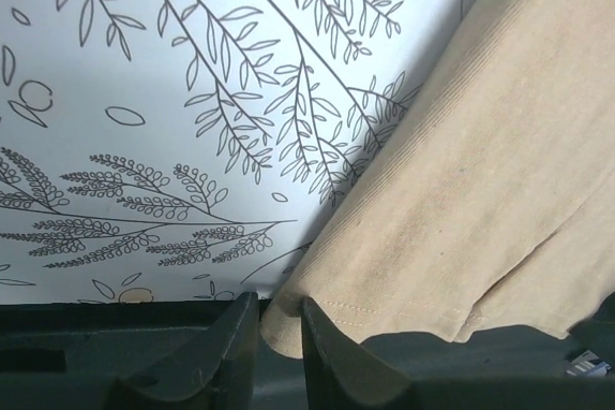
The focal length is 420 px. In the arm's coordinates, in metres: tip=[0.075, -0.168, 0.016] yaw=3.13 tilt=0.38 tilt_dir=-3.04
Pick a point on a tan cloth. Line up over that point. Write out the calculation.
Tan cloth: at (486, 219)
Where the gripper would land: (274, 301)
Offset right in the image ≈ 0.082 m
Offset up in the image ≈ 0.017 m
Image right, in the arm's axes = (cos(yaw), sin(yaw)) = (cos(3.13), sin(3.13)) = (-1.000, 0.012)
Image up, in the arm's axes = (-sin(yaw), cos(yaw)) = (-0.012, -1.000)
Move = offset right * image right + offset up * image up = 0.082 * (-1.000, 0.012) + 0.017 * (-0.012, -1.000) = (-0.082, -0.016) m
New position = tip + move = (0.075, -0.168) + (-0.082, -0.016) = (-0.007, -0.184) m
Distance to move = sqrt((-0.082)^2 + (-0.016)^2) = 0.084 m
Already lined up (within 0.02 m)? 0.084 >= 0.02, so no
